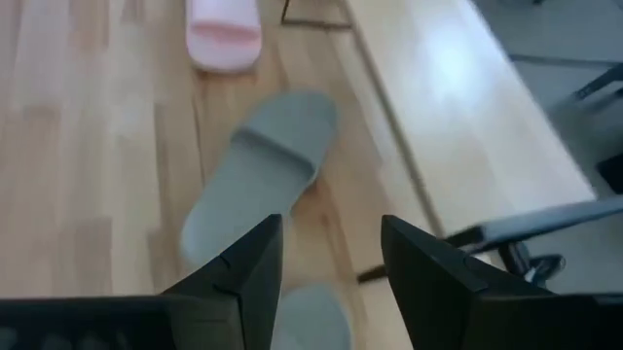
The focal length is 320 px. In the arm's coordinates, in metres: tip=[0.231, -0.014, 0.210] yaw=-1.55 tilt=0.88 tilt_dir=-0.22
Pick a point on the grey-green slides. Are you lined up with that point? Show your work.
Grey-green slides: pixel (259, 198)
Going straight down, the gripper lands at: (254, 300)
Offset right in the image ≈ -0.006 m
Offset up in the image ≈ 0.097 m
Image right, in the arm's axes = (cos(yaw), sin(yaw)) = (cos(-1.55), sin(-1.55)) = (0.021, -1.000)
Image up, in the arm's axes = (-sin(yaw), cos(yaw)) = (1.000, 0.021)
Move = offset right · image right + offset up · image up = -0.006 · (0.021, -1.000) + 0.097 · (1.000, 0.021) = (0.097, 0.008) m
Target = tip + move = (0.231, -0.014) + (0.097, 0.008) = (0.328, -0.006) m
Distance to move = √(0.097² + 0.008²) = 0.097 m
Lined up (within 0.02 m)? 0.097 ≥ 0.02, so no
